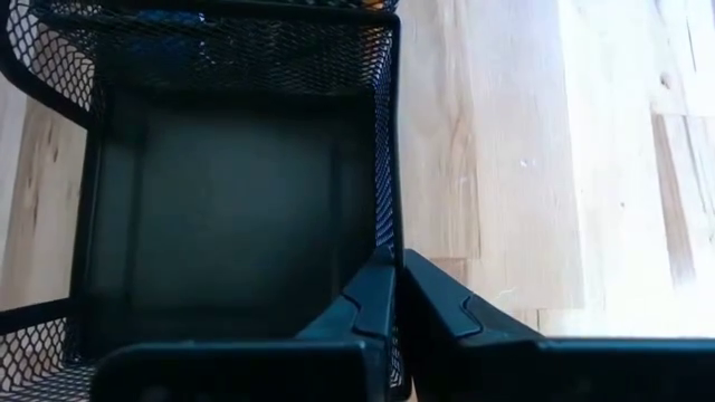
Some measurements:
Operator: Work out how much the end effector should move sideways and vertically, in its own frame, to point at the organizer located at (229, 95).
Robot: Move the gripper 6.5 centimetres left and 4.5 centimetres up.
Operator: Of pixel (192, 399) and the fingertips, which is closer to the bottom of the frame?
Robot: Pixel (192, 399) is closer to the bottom edge than the fingertips.
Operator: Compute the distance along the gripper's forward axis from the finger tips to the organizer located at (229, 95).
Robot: About 5.4 centimetres along the axis.
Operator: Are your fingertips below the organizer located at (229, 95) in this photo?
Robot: Yes.
